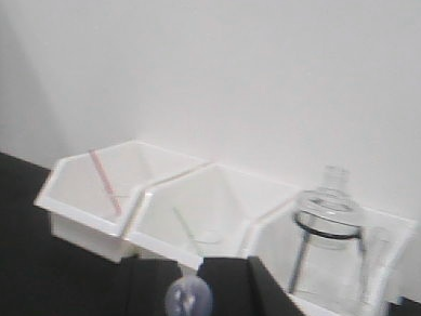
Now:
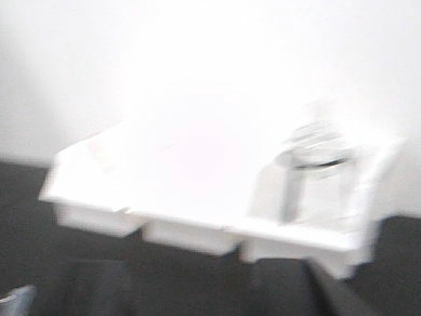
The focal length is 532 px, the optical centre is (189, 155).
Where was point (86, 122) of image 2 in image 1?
[91, 132]
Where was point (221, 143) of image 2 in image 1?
[227, 183]
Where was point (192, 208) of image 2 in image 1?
[185, 249]
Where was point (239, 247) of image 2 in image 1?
hidden
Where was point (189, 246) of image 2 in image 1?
hidden
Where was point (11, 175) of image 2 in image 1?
[2, 171]
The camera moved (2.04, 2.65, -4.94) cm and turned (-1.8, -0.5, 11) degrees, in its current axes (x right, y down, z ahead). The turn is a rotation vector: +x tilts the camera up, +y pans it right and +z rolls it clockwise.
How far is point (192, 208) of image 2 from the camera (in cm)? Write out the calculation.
Same point in image 1: (185, 249)
Lens distortion: small
With the camera's turn undone = (185, 249) rotated by (1.8, 0.5, -11) degrees = (206, 231)
Parallax in y = 231 - 208 = 23 px
Pixels from centre = 231 - 155 = 76 px
Depth = (focal length * move down - pixels from centre * move ahead) / parallax = (532 * 2.65 - 76 * (-4.94)) / 23 = (1409.8 - (-375.44)) / 23 = 1785.24 / 23 = 77.6 cm
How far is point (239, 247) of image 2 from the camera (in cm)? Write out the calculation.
Same point in image 1: hidden, so can't triangulate
Estimated depth ~ 74.3 cm
